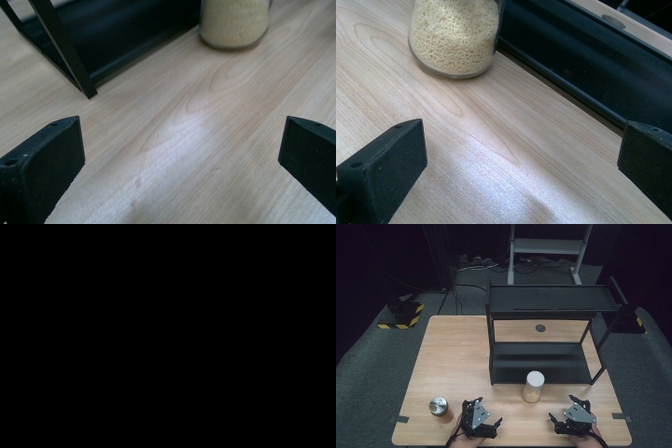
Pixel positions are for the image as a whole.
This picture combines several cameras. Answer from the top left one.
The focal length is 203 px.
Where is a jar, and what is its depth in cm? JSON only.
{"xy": [233, 23], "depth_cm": 18.4}
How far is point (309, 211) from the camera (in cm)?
10.7
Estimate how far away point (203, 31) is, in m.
0.208
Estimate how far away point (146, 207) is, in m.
0.119
